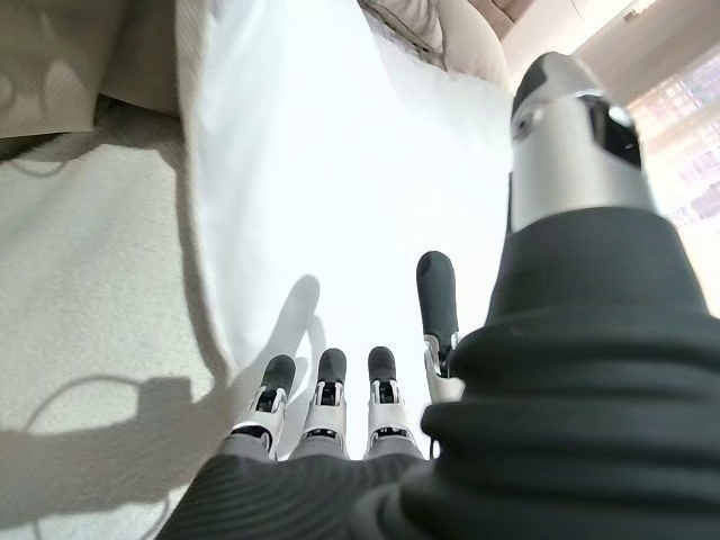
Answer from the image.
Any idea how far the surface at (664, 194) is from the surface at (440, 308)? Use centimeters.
It's about 255.2 centimeters.
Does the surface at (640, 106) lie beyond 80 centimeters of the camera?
Yep.
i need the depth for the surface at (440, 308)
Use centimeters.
Depth: 14.7 centimeters.
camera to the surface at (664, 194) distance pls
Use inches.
Maybe 78.1 inches.
